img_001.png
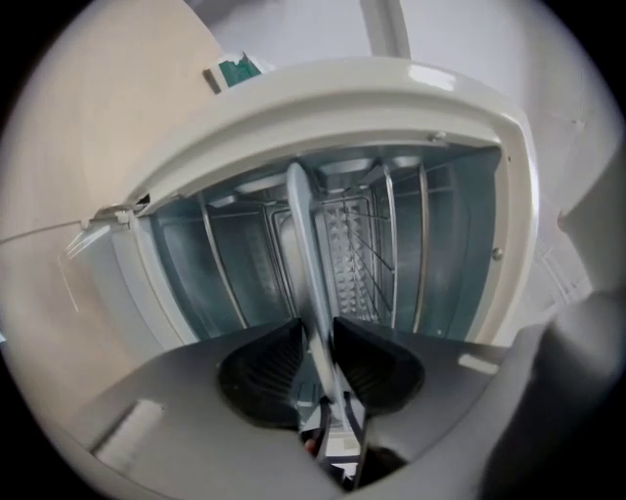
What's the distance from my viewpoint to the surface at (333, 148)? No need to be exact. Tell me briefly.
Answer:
The surface at (333, 148) sits 7 centimeters from the camera.
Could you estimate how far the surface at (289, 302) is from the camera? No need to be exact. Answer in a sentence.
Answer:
The distance from the camera to the surface at (289, 302) is 32 centimeters.
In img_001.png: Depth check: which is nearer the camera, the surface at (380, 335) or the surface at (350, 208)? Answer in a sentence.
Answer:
Measured from the camera, the closer of the surface at (380, 335) and the surface at (350, 208) is the surface at (380, 335).
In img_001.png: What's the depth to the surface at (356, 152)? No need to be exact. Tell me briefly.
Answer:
The surface at (356, 152) is at a depth of 7 centimeters.
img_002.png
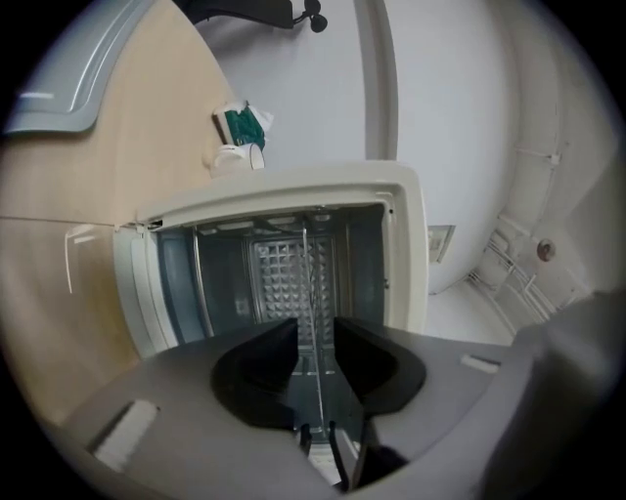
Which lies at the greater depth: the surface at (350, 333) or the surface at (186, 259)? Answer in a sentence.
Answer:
In terms of distance to the camera, between the surface at (350, 333) and the surface at (186, 259) the larger belongs to the surface at (186, 259).
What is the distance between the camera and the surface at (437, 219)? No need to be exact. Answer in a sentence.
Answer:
The range from the camera to the surface at (437, 219) is 100 centimeters.
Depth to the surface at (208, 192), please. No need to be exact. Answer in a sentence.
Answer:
From where the picture was taken, the surface at (208, 192) is about 9 centimeters away.
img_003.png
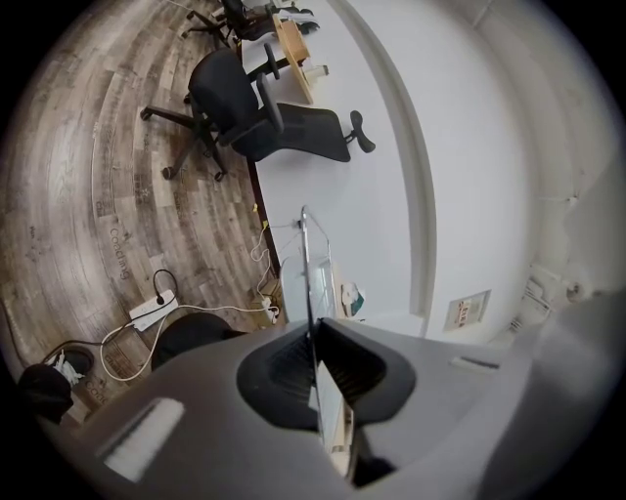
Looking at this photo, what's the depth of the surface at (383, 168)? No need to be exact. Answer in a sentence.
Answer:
From the viewpoint of this photo, the surface at (383, 168) is 98 centimeters away.
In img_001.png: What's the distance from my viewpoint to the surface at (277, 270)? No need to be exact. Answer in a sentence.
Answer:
The surface at (277, 270) has a depth from the camera of 30 centimeters.
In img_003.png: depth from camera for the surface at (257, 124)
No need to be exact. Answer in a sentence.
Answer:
The surface at (257, 124) appears at a camera distance of 45 centimeters.
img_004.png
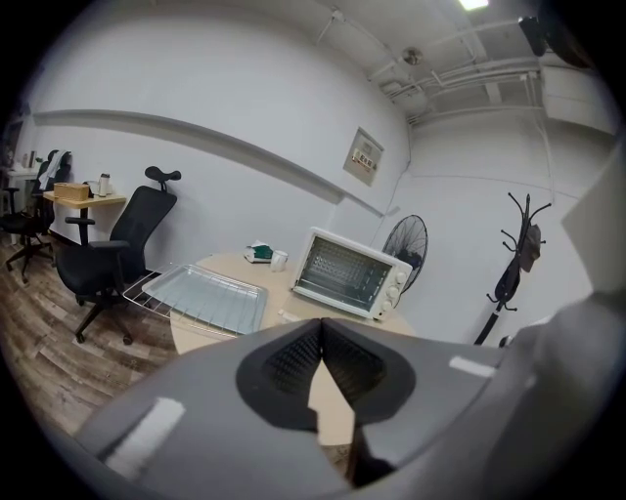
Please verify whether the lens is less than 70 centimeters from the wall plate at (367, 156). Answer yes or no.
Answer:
No
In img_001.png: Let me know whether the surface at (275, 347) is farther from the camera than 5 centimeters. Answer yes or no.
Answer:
Yes
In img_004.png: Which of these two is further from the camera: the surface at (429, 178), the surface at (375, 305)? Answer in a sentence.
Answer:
Of the surface at (429, 178) and the surface at (375, 305), the one with the larger depth is the surface at (429, 178).
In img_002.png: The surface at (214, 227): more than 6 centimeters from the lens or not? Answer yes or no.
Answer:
Yes
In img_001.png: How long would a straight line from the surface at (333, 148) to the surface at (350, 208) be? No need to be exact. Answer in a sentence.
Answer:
Measured point to point, the surface at (333, 148) and the surface at (350, 208) are 22 centimeters apart.
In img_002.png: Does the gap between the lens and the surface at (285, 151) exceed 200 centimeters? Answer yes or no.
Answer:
No
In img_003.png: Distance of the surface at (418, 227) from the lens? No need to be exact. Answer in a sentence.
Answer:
The surface at (418, 227) appears at a camera distance of 105 centimeters.
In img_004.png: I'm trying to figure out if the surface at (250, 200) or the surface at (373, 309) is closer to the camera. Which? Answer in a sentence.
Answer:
Comparing the surface at (250, 200) and the surface at (373, 309), the smaller distance from the camera belongs to the surface at (373, 309).
